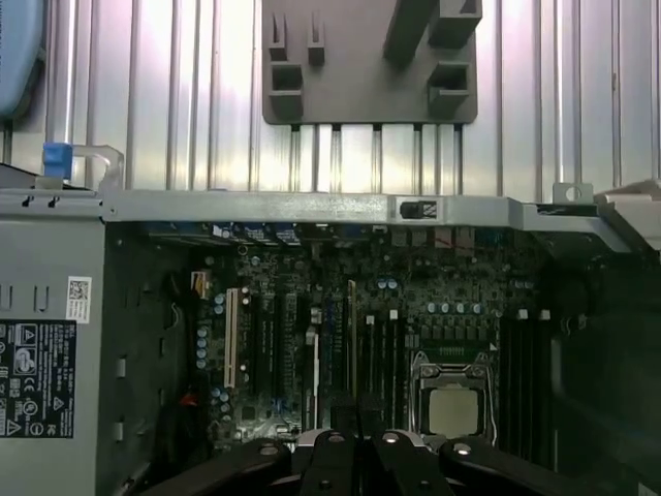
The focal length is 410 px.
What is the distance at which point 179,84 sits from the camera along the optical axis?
1.303 ft

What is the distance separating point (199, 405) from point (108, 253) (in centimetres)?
17.3

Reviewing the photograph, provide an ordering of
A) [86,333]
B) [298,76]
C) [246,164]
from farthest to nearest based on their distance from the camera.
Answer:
[246,164]
[298,76]
[86,333]

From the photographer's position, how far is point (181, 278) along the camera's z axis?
1.067 ft

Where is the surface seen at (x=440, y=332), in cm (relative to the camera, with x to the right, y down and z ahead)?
(10.1, 7.1, 37.0)

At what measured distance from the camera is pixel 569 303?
1.137 ft

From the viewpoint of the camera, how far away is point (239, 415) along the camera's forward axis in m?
0.366

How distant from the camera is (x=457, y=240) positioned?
346 millimetres

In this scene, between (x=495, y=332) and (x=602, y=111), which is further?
(x=602, y=111)

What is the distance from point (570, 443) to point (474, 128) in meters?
0.295

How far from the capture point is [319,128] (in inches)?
15.63

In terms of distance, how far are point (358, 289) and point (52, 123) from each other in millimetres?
337

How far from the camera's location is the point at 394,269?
0.373m

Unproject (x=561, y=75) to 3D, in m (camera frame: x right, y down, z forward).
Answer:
(0.231, -0.177, 0.403)

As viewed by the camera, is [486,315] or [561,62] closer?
[486,315]

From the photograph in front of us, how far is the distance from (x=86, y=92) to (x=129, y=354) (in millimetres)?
283

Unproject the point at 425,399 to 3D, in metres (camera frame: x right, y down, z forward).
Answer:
(0.086, 0.130, 0.364)

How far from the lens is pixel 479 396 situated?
364 mm

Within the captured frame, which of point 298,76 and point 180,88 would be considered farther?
point 180,88

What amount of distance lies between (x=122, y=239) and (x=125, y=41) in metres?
0.264

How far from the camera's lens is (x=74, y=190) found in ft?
0.742

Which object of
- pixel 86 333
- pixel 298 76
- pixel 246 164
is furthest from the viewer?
pixel 246 164

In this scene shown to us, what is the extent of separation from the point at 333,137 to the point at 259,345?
0.208m
